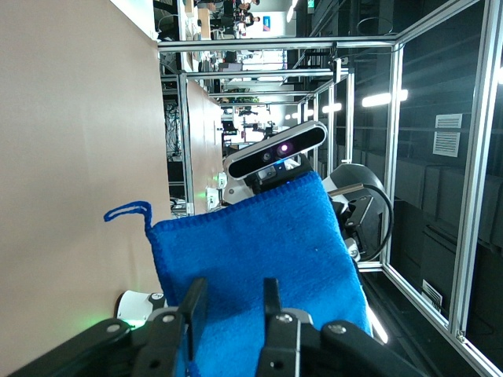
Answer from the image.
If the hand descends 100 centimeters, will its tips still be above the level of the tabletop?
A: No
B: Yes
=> A
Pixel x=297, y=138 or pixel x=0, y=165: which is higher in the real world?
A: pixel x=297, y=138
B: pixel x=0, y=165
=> A
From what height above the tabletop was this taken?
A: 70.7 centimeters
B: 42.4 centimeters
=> B
